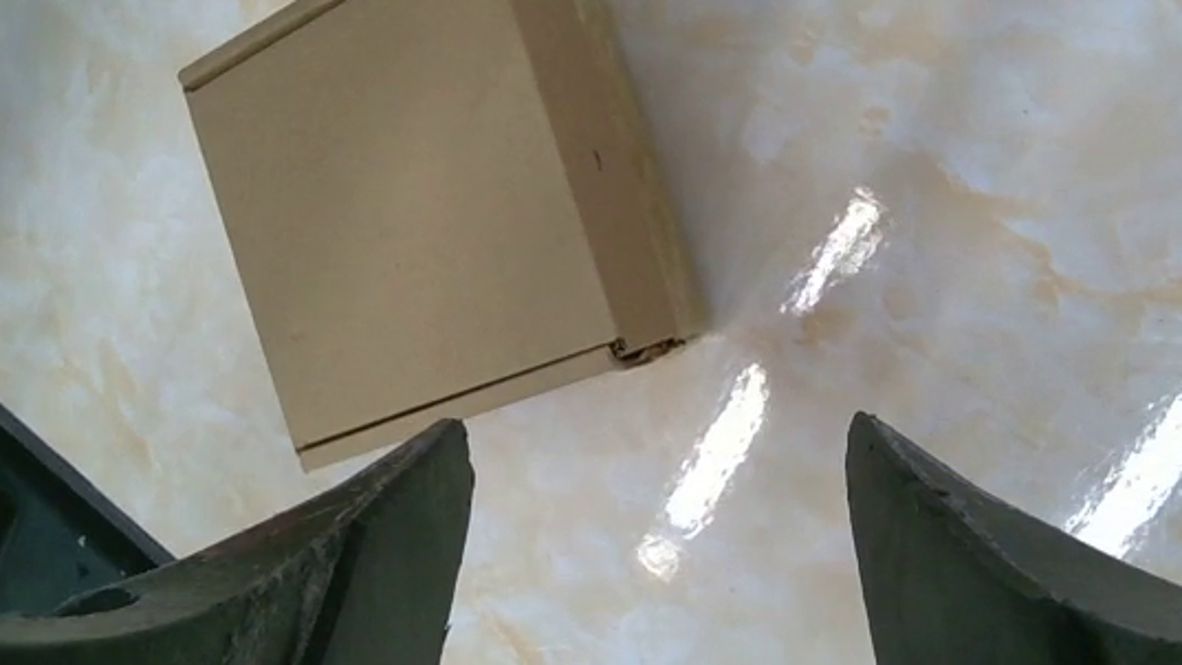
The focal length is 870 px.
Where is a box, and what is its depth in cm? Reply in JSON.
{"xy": [425, 142], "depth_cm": 20.4}
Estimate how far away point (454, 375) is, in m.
0.21
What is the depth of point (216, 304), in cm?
31.0
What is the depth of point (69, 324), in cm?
33.3
